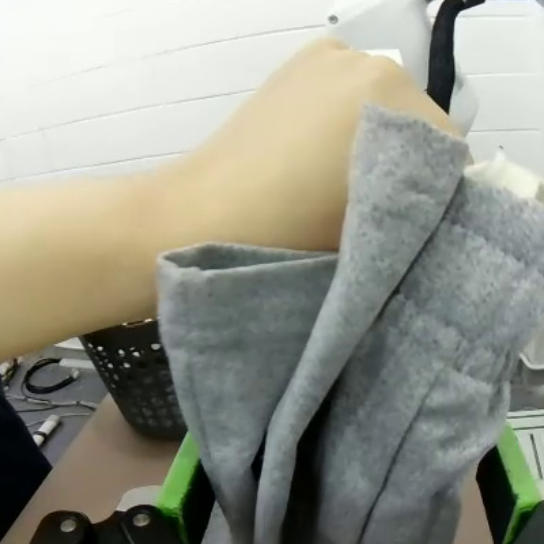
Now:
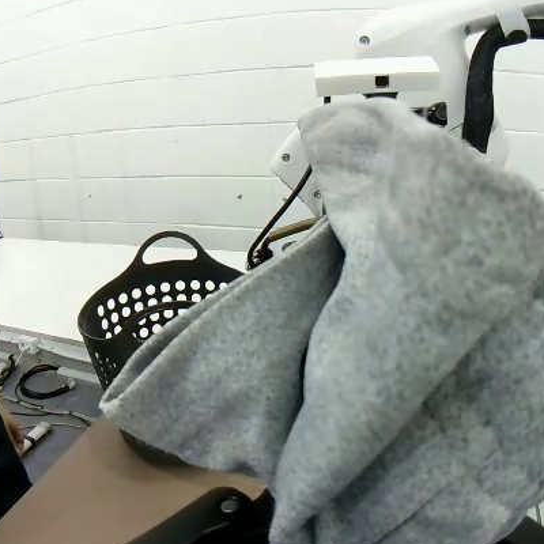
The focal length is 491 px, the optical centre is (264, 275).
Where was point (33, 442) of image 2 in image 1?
[45, 436]
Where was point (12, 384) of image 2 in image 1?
[18, 382]
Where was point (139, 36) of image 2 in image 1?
[97, 24]
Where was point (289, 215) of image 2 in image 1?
hidden
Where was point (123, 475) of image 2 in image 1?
[130, 454]
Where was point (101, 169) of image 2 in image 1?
[76, 159]
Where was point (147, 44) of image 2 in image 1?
[106, 31]
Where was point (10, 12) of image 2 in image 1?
out of view
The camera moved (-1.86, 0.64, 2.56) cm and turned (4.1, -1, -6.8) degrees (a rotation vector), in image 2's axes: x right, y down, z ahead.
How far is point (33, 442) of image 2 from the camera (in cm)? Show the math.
Same point in image 1: (45, 436)
Lens distortion: too large to triangulate
Depth ≈ 186.0 cm
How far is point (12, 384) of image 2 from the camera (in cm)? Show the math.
Same point in image 1: (18, 382)
Lens distortion: too large to triangulate
Depth ≈ 223.1 cm
